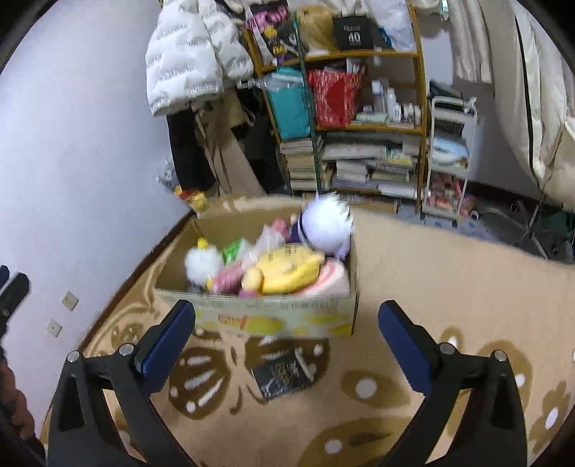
Prompt: Estimate how far from the lens the white fluffy toy @ (201, 266) is. (Unit: centimetres)
Response: 30.5 centimetres

Prompt: am i right that the white trolley @ (449, 162) is further from camera than the cardboard box @ (288, 316)
(yes/no)
Response: yes

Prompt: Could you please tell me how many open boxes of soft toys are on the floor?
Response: Just one

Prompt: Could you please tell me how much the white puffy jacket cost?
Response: I can't tell the jacket's price from a photo.

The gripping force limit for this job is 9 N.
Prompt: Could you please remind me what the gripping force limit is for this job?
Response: 9 N

Prompt: Which is further into the scene, the spot at pixel (403, 319) or the small dark card @ (284, 374)?
Response: the small dark card @ (284, 374)

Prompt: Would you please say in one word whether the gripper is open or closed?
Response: Open

